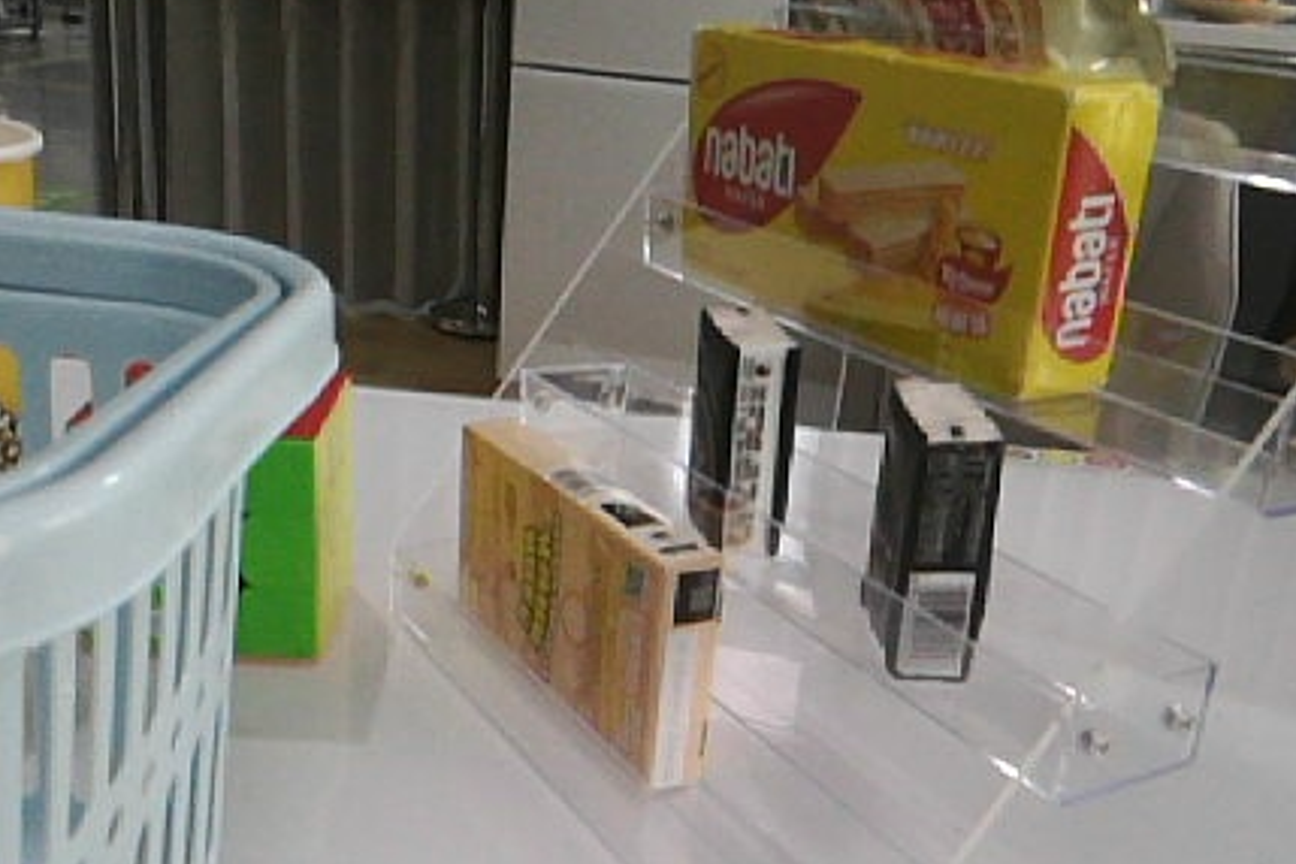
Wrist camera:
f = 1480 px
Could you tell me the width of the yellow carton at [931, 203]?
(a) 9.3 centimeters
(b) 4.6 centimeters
(a) 9.3 centimeters
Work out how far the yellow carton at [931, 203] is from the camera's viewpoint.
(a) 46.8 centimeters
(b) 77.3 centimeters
(a) 46.8 centimeters
